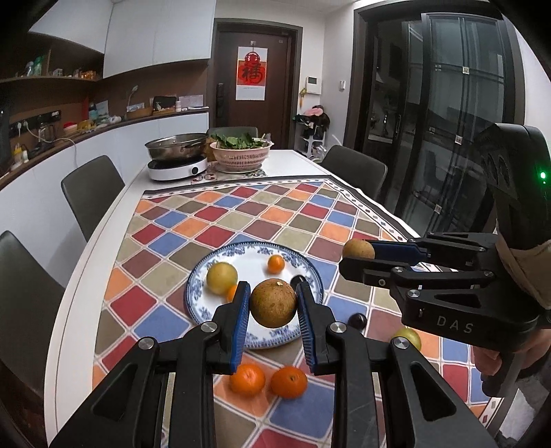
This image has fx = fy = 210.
Q1. Distance, the surface at (135, 149) to the surface at (100, 201)?
[A] 3.9 ft [B] 2.0 ft
A1. [A]

Q2. Say how much deeper the surface at (413, 206) sits than the surface at (100, 201).
[A] 2.3 ft [B] 4.1 ft [C] 1.3 ft
A2. [A]

Q3. how far is the surface at (255, 276) from the surface at (236, 79) in real life
[A] 1.7 ft [B] 7.6 ft [C] 2.9 ft [D] 4.7 ft
A3. [B]

Q4. how far away is the surface at (350, 107) from the camera in this shot
[A] 18.8 ft [B] 2.8 ft [C] 5.3 ft [D] 10.0 ft
A4. [C]

Q5. What is the depth value of the surface at (236, 79)?
[A] 6.0 ft [B] 20.9 ft [C] 11.2 ft
A5. [A]

